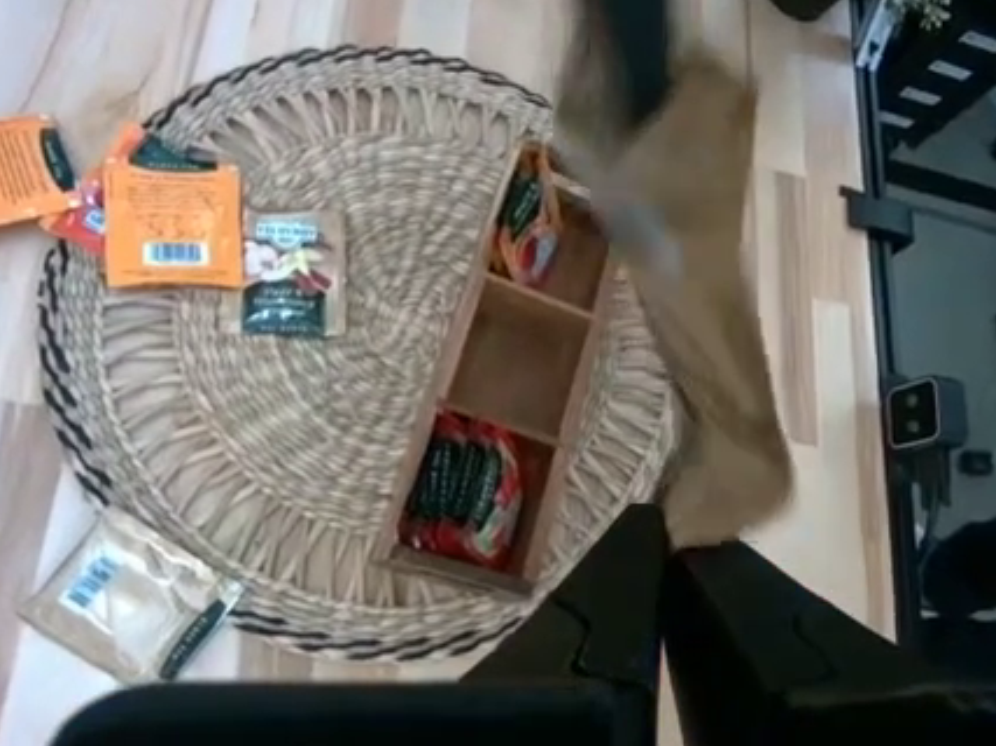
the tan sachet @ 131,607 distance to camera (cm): 36.2
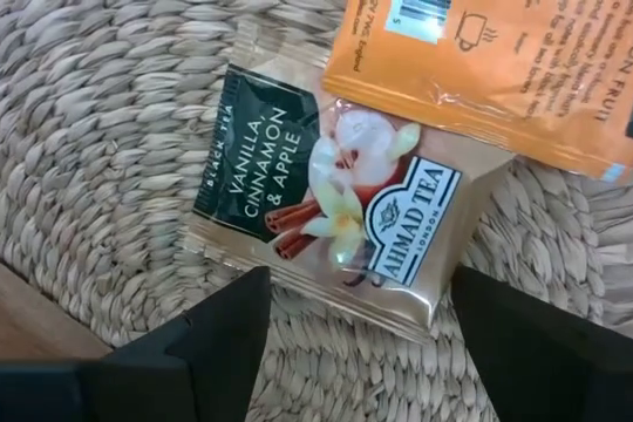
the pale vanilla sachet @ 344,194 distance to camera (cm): 9.9
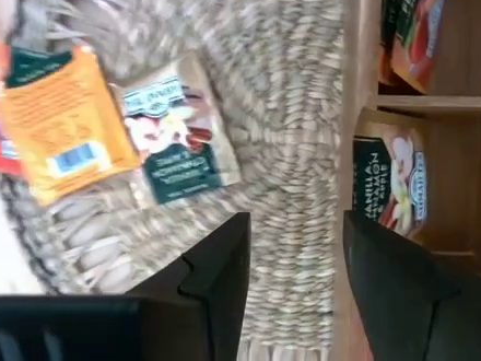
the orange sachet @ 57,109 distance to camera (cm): 19.9
